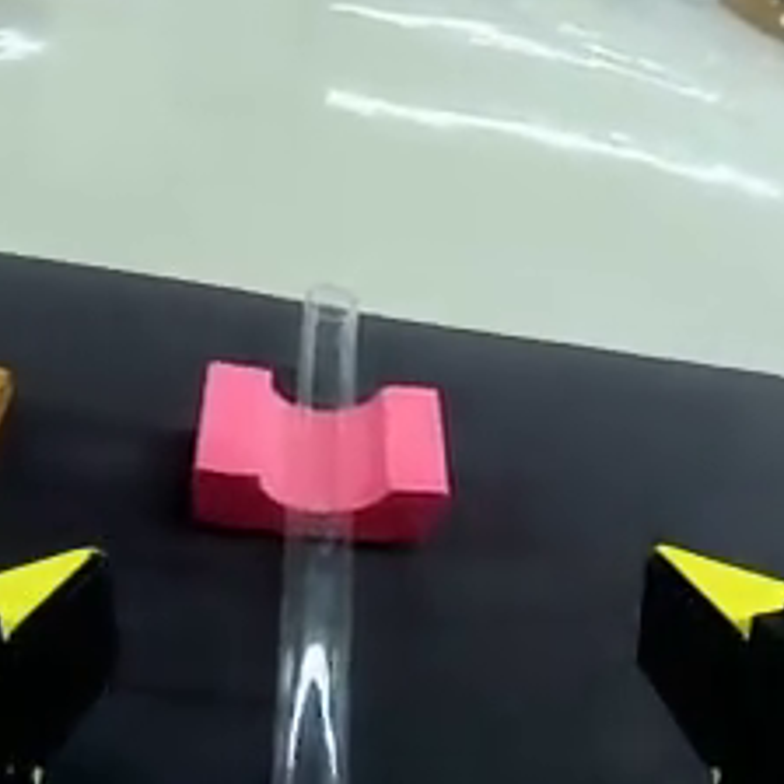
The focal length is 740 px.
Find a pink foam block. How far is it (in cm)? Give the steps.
Pixel: (278, 463)
Edges: (197, 441), (447, 472)
Size in pixels = √((447 - 197)² + (472 - 441)²) = 252 px
Physical size ≈ 7.8 cm
Distance from the camera = focal length × physical size / size in pixels = 740 × 7.8 / 252 = 22.9 cm
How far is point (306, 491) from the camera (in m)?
0.230
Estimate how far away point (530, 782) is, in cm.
18.7
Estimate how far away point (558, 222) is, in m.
2.095
